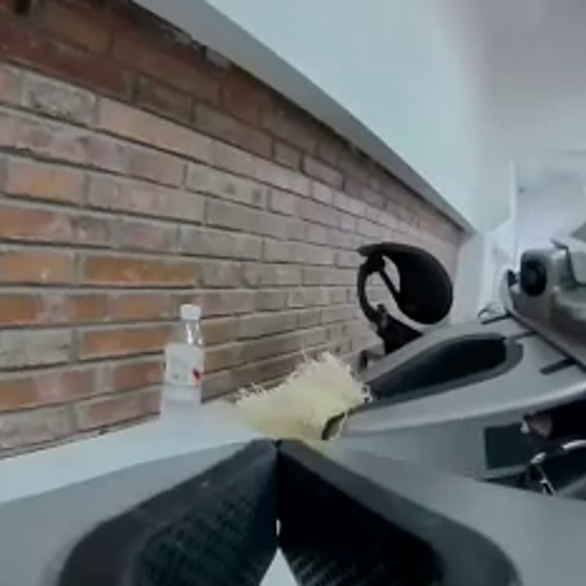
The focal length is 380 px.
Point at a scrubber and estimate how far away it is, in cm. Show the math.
Pixel: (305, 401)
Opposite edges: (257, 429), (357, 377)
Apparent size = sqrt((357 - 257)^2 + (429 - 377)^2) = 113 px
Physical size ≈ 4.8 cm
Distance from the camera = focal length * physical size / apparent size = 380 * 4.8 / 113 = 16.1 cm
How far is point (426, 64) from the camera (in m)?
1.309
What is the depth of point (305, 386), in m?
0.153
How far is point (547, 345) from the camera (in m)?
0.137
